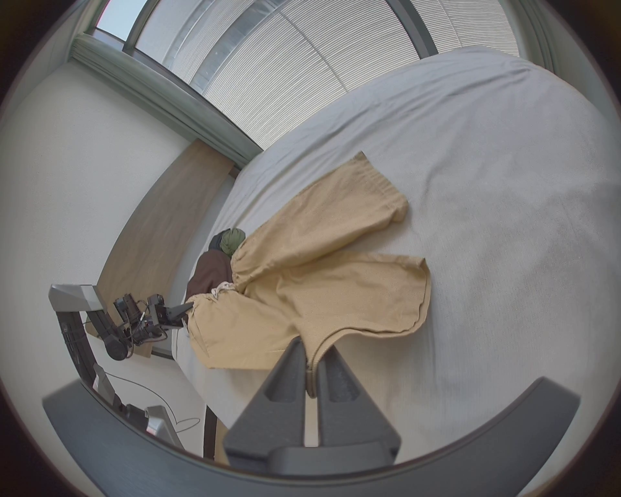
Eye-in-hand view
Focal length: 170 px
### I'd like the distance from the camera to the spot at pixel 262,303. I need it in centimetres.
approximately 31.3 centimetres

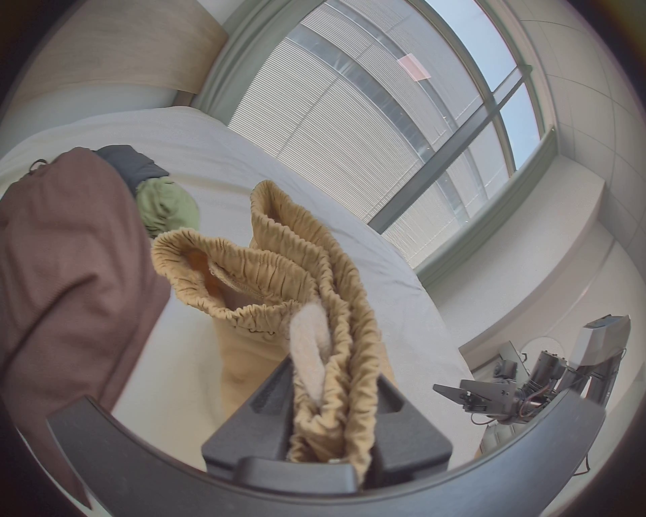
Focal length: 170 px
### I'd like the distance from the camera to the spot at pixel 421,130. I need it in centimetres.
approximately 103.1 centimetres

